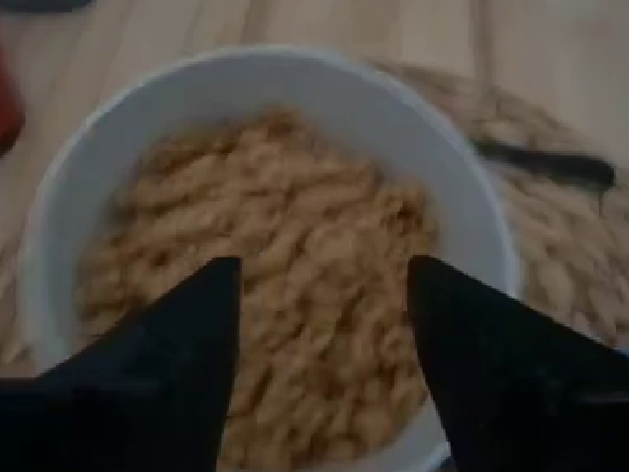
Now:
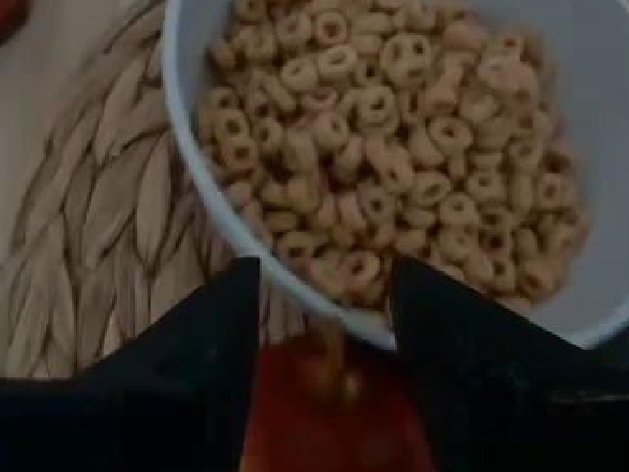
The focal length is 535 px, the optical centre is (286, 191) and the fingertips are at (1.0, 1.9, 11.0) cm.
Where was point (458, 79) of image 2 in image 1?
[291, 245]
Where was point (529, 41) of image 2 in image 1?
[412, 199]
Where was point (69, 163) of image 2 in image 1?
[9, 275]
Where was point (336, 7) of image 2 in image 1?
[210, 169]
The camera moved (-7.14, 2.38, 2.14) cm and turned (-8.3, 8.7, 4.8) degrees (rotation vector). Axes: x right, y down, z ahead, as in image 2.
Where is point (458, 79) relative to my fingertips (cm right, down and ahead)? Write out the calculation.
Match in image 1: (291, 245)
Lens distortion: small
Corrected for the turn = (291, 245) rotated by (8.3, -8.7, -4.8) degrees = (211, 170)
Parallax in x = 211 - 458 = -247 px
Pixels from centre = 211 - 286 = -75 px
Depth = (focal length * move right - pixels from centre * move ahead) / parallax = (535 * (-7.14) - (-75) * 2.14) / (-247) = (-3819.9 - (-160.5)) / (-247) = -3659.4 / (-247) = 14.8 cm
Right of the camera = (x - centre x) * depth / focal length = (458 - 286) * 14.8 / 535 = 4.8 cm
Down from the camera = (y - centre y) * depth / focal length = (79 - 191) * 14.8 / 535 = -3.1 cm
Offset = (right, down, depth) - fingertips = (4.8, -3.1, 14.8) - (1.0, 1.9, 11.0) = (3.8, -5.0, 3.8) cm
Between the fingers? no
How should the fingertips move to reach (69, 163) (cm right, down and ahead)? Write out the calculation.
Match in image 1: (9, 275)
Lens distortion: small
Corrected for the turn = (9, 275) rotated by (8.3, -8.7, -4.8) degrees = (-92, 229)
Parallax in x = -92 - 69 = -161 px
Pixels from centre = -92 - 286 = -378 px
Depth = (focal length * move right - pixels from centre * move ahead) / parallax = (535 * (-7.14) - (-378) * 2.14) / (-161) = (-3819.9 - (-808.92)) / (-161) = -3010.98 / (-161) = 18.7 cm
Right of the camera = (x - centre x) * depth / focal length = (69 - 286) * 18.7 / 535 = -7.6 cm
Down from the camera = (y - centre y) * depth / focal length = (163 - 191) * 18.7 / 535 = -1.0 cm
Offset = (right, down, depth) - fingertips = (-7.6, -1.0, 18.7) - (1.0, 1.9, 11.0) = (-8.6, -2.9, 7.7) cm
Between the fingers? no
